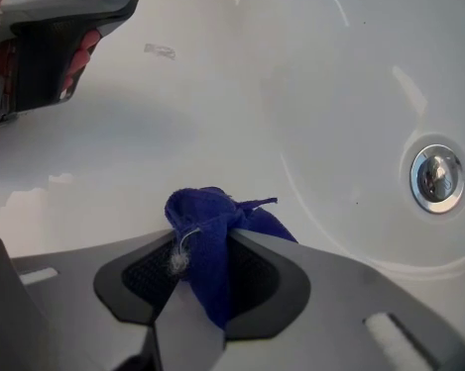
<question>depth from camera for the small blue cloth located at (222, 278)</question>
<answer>0.099 m.</answer>
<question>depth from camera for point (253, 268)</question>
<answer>0.085 m.</answer>
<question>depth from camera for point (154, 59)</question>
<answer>0.165 m.</answer>
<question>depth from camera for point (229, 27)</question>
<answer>0.287 m.</answer>
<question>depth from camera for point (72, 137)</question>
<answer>0.098 m.</answer>
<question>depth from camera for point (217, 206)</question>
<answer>0.106 m.</answer>
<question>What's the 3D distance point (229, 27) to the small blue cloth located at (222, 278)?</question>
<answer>0.545 m.</answer>
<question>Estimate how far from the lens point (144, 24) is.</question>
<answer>0.155 m.</answer>
